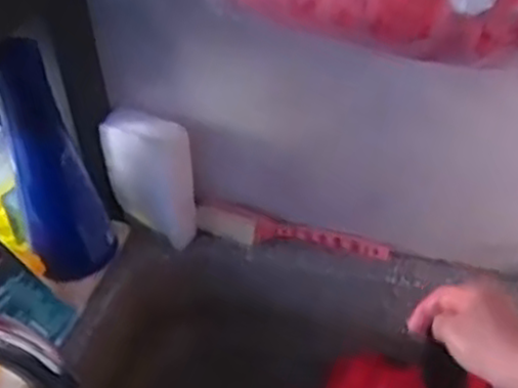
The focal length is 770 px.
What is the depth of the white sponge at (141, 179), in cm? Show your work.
Edges: (161, 118), (177, 250)
Actual size ≈ 14.3 cm
Size in the image = √((177 − 161)² + (250 − 118)²) = 133 px
Distance from the camera = focal length × actual size ÷ size in the image = 770 × 14.3 ÷ 133 = 82.8 cm
